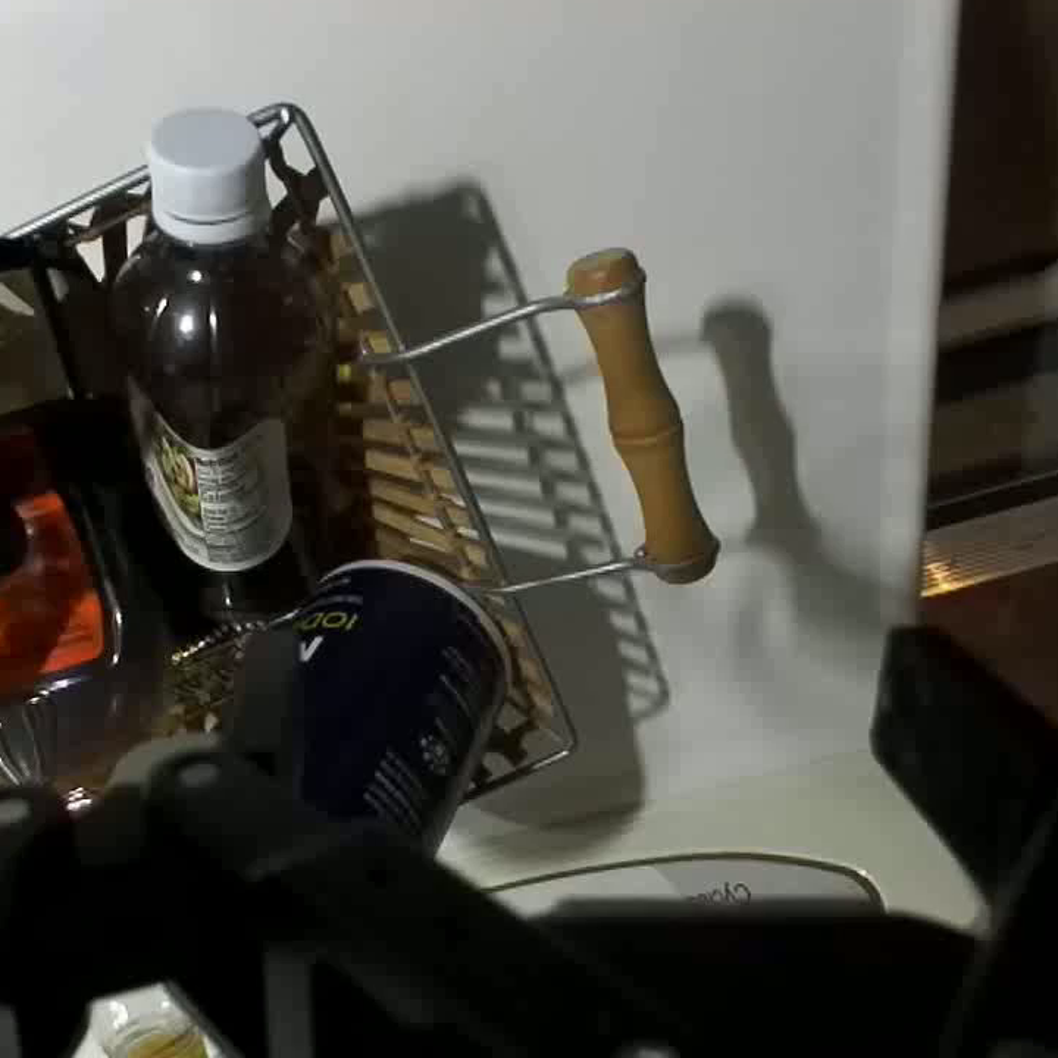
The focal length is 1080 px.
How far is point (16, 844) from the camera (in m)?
0.102
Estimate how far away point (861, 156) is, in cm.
42.3
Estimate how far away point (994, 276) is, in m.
1.379
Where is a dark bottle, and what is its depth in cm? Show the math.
Position in the image: (219, 321)
Edge pixels: (127, 382), (333, 345)
Apparent span = √((333 - 127)² + (382 - 345)²) = 209 px
True span ≈ 6.2 cm
Distance = focal length · true span / apparent span = 1080 · 6.2 / 209 = 32.0 cm
